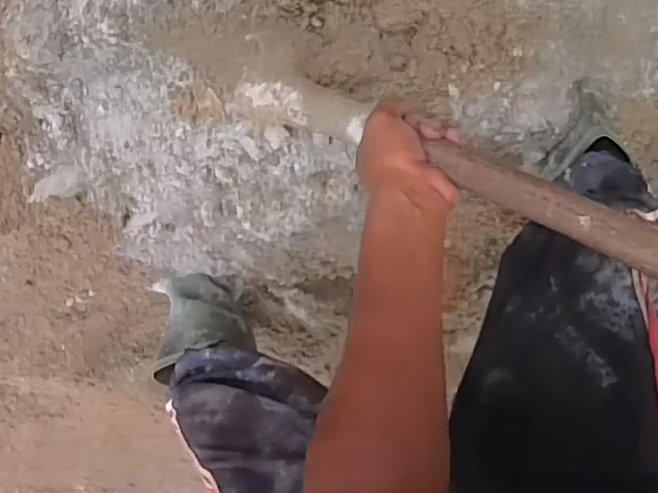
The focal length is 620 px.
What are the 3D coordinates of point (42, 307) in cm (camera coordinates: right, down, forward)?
(-57.2, 11.8, 113.4)

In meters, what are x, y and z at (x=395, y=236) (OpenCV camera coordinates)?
(0.047, -0.007, 0.434)

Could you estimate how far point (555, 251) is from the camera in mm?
615

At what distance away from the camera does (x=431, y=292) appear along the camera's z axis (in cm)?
42.6

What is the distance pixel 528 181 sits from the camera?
1.416 ft

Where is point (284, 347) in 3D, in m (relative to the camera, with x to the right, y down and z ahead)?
(-0.084, 0.185, 1.134)

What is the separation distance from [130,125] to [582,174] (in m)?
0.598

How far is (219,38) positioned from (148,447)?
1.126 meters

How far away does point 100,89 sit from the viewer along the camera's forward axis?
32.92 inches

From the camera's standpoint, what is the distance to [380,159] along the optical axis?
469 millimetres

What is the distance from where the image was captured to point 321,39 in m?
0.621

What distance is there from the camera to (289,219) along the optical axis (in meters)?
0.754

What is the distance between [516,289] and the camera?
0.625 metres

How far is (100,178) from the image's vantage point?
87.2 cm
